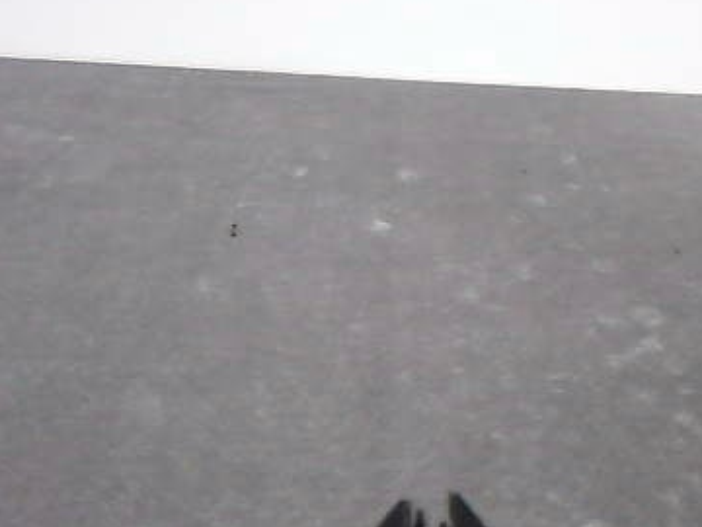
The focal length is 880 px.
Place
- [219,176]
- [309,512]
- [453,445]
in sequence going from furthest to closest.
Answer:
[219,176] > [453,445] > [309,512]

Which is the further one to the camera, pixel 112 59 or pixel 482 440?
pixel 112 59

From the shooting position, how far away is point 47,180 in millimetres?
521

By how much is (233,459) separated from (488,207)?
0.829ft

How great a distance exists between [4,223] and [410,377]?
23.9 centimetres

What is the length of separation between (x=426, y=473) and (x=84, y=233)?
242 mm

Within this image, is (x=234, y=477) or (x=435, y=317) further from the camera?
(x=435, y=317)

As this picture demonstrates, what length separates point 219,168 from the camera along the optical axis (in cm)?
54.9

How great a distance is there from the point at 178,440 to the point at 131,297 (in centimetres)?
10.6

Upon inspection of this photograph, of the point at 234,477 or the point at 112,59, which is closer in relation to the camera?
the point at 234,477

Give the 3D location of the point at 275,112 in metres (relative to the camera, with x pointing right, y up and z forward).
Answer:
(-0.052, 0.107, 0.642)

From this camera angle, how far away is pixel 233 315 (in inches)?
15.76

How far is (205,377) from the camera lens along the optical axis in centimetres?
35.8

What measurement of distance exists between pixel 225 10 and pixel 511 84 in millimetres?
231

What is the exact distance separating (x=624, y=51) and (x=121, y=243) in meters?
0.440

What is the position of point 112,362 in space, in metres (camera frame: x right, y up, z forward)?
(-0.096, -0.040, 0.367)

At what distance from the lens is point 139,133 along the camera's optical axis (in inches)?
23.42

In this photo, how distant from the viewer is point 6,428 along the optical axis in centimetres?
33.0

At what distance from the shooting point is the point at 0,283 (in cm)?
41.9

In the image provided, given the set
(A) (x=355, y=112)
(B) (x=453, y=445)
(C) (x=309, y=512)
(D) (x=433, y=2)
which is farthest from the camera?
(D) (x=433, y=2)

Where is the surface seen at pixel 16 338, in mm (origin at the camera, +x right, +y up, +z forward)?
(-137, -32, 380)

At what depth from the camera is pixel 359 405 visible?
34.4 centimetres

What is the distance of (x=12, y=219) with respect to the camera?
1.569ft
